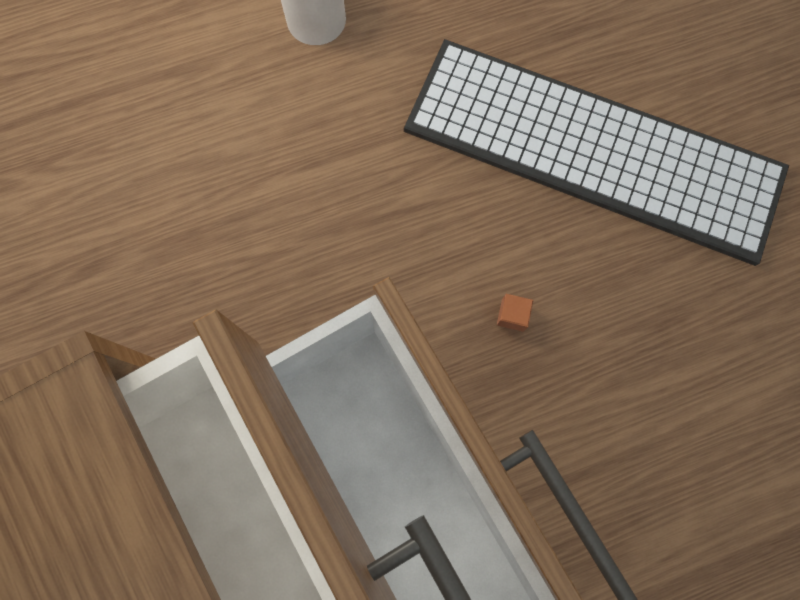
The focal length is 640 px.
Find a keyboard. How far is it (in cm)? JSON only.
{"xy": [600, 151], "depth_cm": 75.0}
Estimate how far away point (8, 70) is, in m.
0.79
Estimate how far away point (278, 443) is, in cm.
27.7
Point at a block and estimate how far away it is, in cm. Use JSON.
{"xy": [515, 312], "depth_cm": 69.2}
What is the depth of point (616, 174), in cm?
74.3
